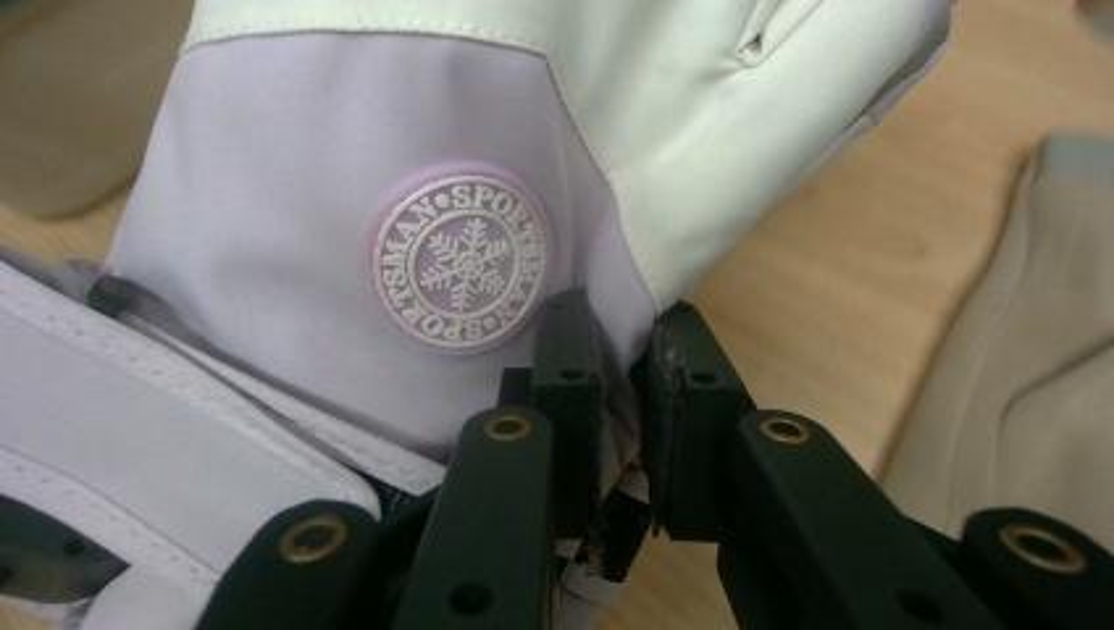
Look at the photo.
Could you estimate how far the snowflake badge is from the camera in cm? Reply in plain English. Roughly 8.6 centimeters from the viewpoint.
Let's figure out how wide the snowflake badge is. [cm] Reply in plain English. I'd put it at 2.6 centimeters.
